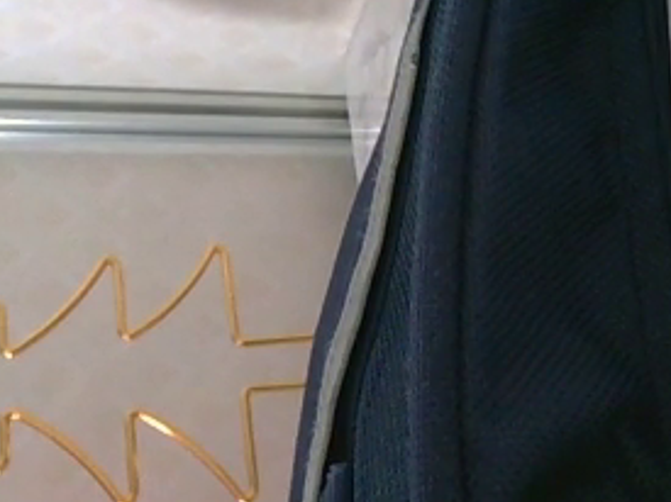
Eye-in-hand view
### Determine whether the surface at x=501, y=20 is positioned at a distance of less than 0.05 metres from the camera.
no

### Would you say the surface at x=123, y=213 or the surface at x=645, y=1 is farther from the camera? Tell me briefly.
The surface at x=123, y=213 is the farther one.

### farther from camera: the surface at x=437, y=454 or the surface at x=201, y=322? Tell me briefly.
Farther: the surface at x=201, y=322

### Camera-to-surface at x=74, y=395 range, in m? No need to be exact. Tell me briefly.
Close to 0.71 metres.

### Can you tell if the surface at x=174, y=274 is more than 1 metre away from the camera?
no

